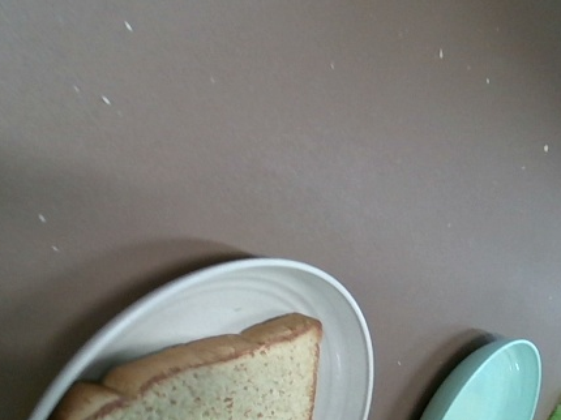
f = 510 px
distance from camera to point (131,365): 19 cm
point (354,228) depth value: 28 cm
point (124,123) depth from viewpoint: 18 cm
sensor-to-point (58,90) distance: 17 cm
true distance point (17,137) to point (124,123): 4 cm
